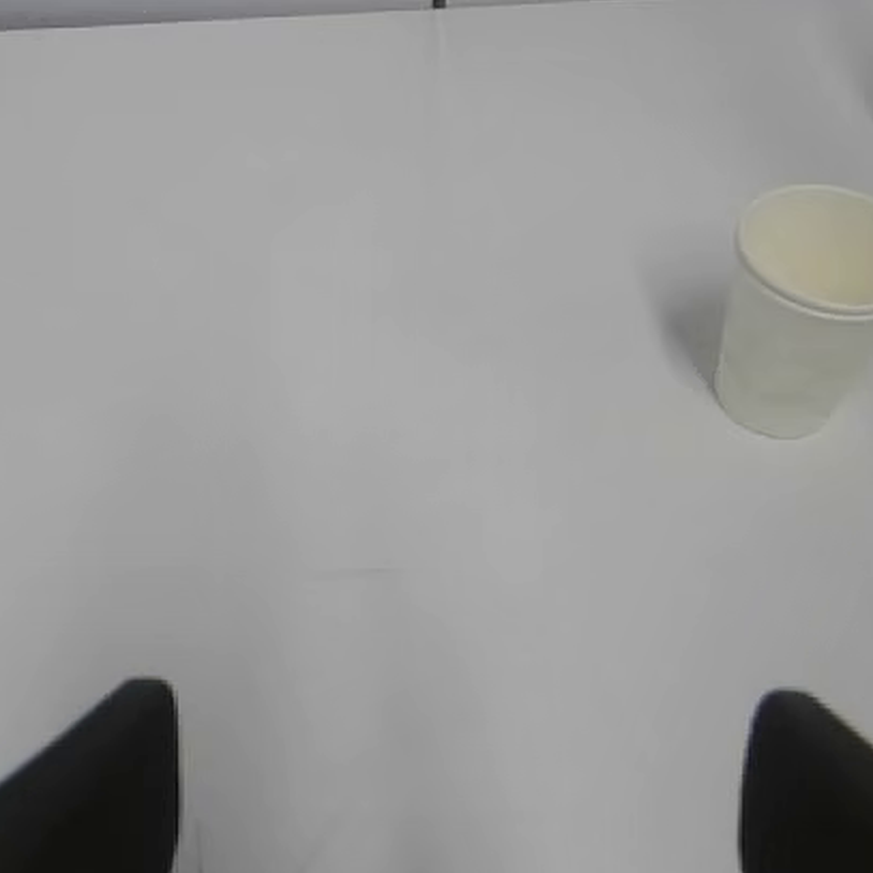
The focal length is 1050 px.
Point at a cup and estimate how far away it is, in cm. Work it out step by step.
Pixel: (831, 260)
Edges: (806, 435), (841, 188)
Size in the image = sqrt((841 - 806)^2 + (435 - 188)^2) = 249 px
True size: about 10.2 cm
Depth = focal length * true size / size in the image = 1050 * 10.2 / 249 = 43.0 cm
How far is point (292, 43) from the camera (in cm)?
65.4
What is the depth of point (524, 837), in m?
0.342
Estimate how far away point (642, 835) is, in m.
0.343
